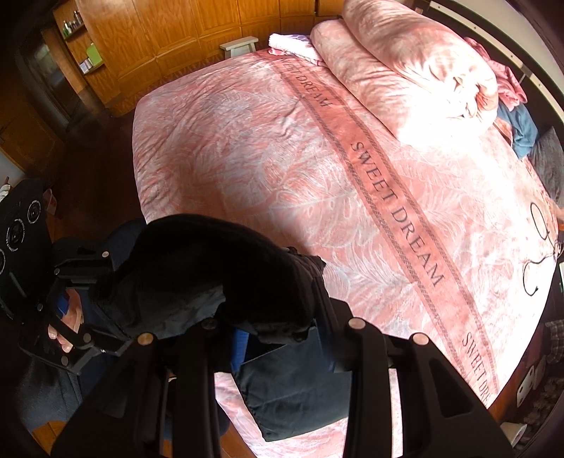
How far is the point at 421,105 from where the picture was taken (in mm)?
439

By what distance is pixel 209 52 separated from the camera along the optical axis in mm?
1318

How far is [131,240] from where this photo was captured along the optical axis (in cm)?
42.5

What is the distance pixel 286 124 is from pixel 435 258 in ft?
1.72

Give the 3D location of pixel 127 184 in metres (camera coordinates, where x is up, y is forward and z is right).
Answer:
(0.327, 1.208, -1.094)

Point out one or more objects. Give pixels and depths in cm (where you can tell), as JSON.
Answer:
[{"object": "bed", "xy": [282, 158], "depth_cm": 51.3}, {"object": "pants", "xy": [292, 384], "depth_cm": 29.6}, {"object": "wooden wardrobe", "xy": [183, 28]}, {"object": "black cable", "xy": [537, 261]}]

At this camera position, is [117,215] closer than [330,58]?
No

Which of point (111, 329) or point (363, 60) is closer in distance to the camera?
point (111, 329)

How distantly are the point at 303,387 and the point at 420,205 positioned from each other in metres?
0.48

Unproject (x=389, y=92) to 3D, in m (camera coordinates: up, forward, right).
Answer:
(0.395, 0.469, 0.303)

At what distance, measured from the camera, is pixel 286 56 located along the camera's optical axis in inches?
28.11

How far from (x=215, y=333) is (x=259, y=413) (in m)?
0.34

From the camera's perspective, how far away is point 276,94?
61.1 cm

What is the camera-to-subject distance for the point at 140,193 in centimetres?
49.4

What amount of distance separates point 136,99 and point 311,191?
1.96 meters

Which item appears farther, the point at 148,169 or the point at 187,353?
the point at 148,169

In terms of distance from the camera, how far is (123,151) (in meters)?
1.30

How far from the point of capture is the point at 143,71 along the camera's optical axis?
1140 mm
